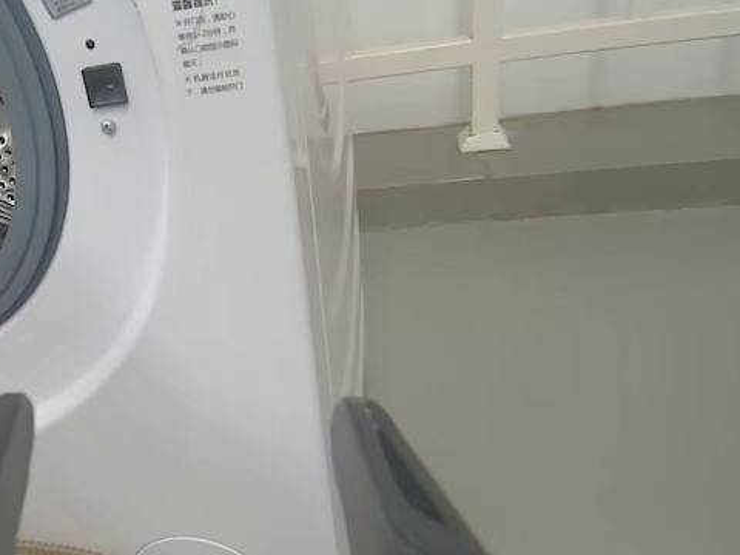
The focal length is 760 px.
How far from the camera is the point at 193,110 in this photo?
0.370 m

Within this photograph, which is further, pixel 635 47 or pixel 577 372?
pixel 635 47

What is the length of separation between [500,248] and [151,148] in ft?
2.509

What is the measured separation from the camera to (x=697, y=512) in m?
0.712

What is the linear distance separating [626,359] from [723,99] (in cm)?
61.1

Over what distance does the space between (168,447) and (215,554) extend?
0.103 metres

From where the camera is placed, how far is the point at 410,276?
107.7 cm

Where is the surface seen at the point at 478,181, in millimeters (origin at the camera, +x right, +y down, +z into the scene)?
(136, -126, 1090)

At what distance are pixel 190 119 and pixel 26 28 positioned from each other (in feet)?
0.332

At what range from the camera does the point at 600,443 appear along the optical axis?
788 mm

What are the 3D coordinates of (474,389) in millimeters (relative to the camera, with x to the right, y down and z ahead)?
(104, 121, 866)

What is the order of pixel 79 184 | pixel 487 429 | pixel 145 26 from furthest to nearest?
pixel 487 429, pixel 79 184, pixel 145 26

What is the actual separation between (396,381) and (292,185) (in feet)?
1.724

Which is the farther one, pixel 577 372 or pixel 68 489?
pixel 577 372

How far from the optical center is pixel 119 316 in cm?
45.3

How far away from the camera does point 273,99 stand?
370mm

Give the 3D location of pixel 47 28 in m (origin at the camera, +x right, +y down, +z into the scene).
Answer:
(-0.162, -0.129, 0.365)

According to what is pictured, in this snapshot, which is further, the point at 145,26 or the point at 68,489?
the point at 68,489

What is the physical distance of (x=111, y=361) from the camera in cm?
45.8

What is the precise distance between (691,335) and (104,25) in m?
0.757

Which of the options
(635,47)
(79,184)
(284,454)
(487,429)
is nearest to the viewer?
(79,184)

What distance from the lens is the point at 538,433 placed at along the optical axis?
80.2 cm

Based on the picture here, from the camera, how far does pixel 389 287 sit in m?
1.056
